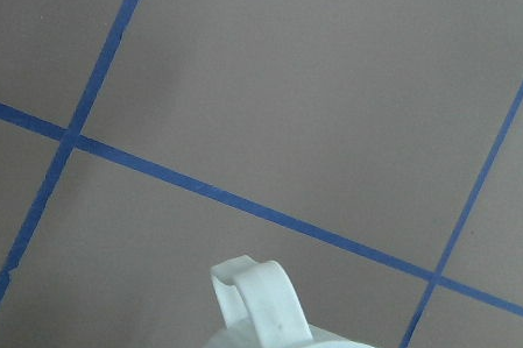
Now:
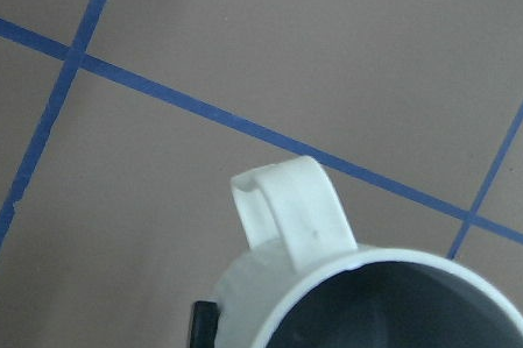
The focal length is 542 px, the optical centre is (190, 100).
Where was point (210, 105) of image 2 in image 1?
[193, 179]
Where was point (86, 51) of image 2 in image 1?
[81, 133]
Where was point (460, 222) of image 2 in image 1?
[426, 283]
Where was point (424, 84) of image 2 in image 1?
[389, 156]
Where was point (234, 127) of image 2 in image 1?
[215, 198]
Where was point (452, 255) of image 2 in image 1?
[419, 314]
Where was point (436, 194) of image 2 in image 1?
[402, 257]
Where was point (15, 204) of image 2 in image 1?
[11, 272]
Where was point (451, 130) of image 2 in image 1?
[415, 198]
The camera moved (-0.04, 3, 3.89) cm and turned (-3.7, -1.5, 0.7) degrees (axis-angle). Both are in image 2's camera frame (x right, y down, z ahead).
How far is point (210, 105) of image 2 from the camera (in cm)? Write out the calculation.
Same point in image 1: (193, 179)
Lens distortion: small
Without the rotation = (193, 179) rotated by (3.7, 1.5, -0.7) degrees = (208, 143)
Parallax in y = 143 - 105 = 38 px
Pixels from centre = 143 - 100 = 43 px
Depth = (focal length * move down - pixels from centre * move ahead) / parallax = (542 * 3 - 43 * 3.89) / 38 = (1626 - 167.27) / 38 = 1458.73 / 38 = 38.4 cm
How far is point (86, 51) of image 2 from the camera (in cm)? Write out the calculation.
Same point in image 1: (81, 133)
Lens distortion: small
Without the rotation = (81, 133) rotated by (3.7, 1.5, -0.7) degrees = (96, 99)
Parallax in y = 99 - 51 = 48 px
Pixels from centre = 99 - 100 = -1 px
Depth = (focal length * move down - pixels from centre * move ahead) / parallax = (542 * 3 - (-1) * 3.89) / 48 = (1626 - (-3.89)) / 48 = 1629.89 / 48 = 34.0 cm
